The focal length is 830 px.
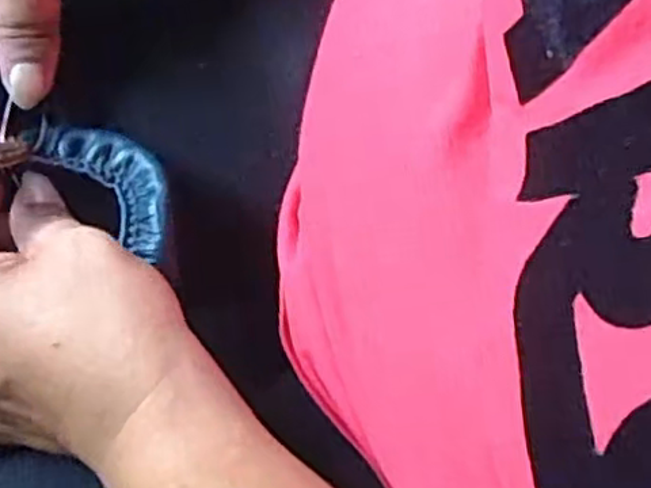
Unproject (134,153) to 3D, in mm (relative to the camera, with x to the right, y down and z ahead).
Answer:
(-72, -34, 310)

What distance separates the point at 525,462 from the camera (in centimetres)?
17.7

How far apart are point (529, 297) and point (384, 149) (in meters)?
0.076

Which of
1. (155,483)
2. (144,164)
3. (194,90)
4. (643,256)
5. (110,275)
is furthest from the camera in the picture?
(194,90)

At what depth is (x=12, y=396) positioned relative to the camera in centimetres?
25.5

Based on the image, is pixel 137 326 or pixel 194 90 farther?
pixel 194 90

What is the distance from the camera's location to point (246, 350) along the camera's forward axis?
0.311 meters

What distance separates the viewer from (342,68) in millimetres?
276

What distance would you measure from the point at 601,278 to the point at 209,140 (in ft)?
0.676

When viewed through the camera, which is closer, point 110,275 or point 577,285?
point 577,285

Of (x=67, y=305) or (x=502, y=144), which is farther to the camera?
(x=67, y=305)

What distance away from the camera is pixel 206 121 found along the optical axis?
341 millimetres

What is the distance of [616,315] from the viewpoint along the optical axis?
159 mm

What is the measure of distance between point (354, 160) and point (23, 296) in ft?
0.363

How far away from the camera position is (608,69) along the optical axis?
0.180 metres

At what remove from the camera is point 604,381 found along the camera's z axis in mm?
158

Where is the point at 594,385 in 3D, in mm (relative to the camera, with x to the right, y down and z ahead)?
(50, 27, 160)

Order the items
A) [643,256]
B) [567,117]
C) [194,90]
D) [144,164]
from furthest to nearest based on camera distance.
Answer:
[194,90] → [144,164] → [567,117] → [643,256]

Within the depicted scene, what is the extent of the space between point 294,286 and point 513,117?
125mm

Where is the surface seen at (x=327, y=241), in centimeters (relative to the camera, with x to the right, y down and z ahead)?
(0.0, -0.1, 27.8)

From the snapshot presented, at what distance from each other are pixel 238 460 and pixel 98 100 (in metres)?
0.169

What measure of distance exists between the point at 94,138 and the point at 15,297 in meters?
0.088

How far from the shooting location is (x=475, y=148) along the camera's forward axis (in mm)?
207
